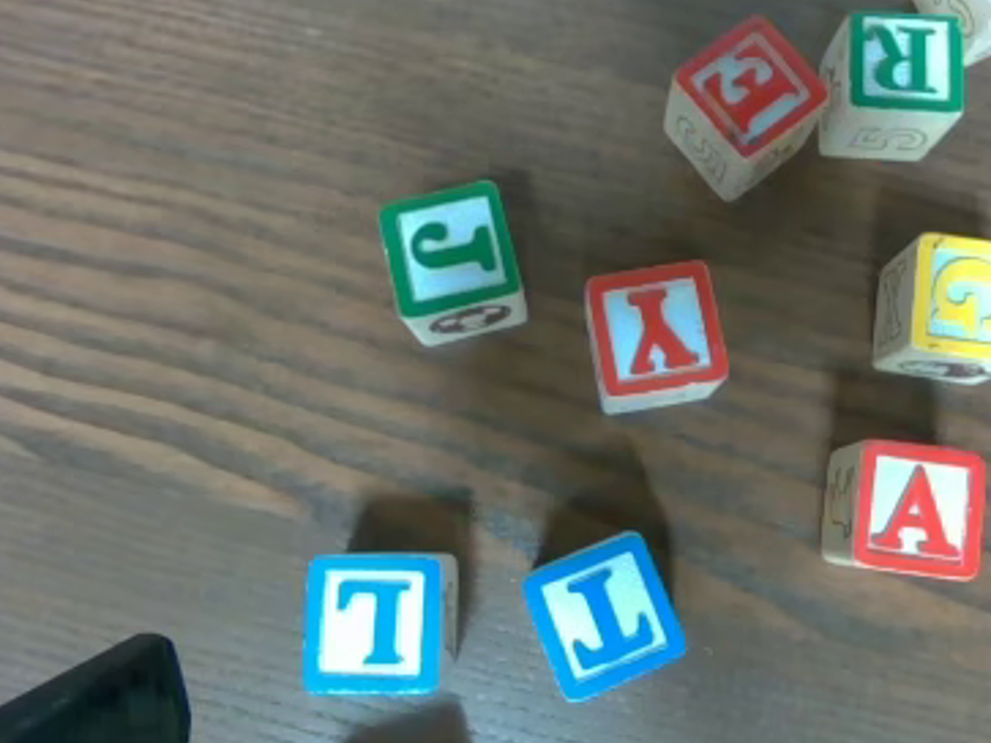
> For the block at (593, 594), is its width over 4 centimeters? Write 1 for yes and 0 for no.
0
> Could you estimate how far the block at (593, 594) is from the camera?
202 millimeters
